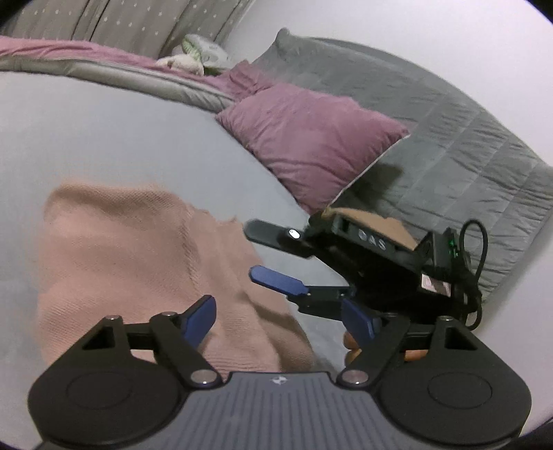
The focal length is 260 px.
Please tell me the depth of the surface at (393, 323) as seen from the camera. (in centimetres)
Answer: Roughly 8.8 cm from the viewpoint.
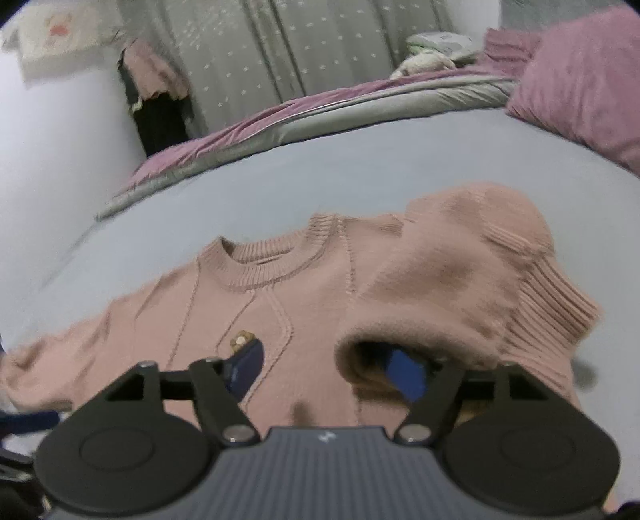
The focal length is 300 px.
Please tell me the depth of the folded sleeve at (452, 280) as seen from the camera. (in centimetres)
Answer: Roughly 12.4 cm from the viewpoint.
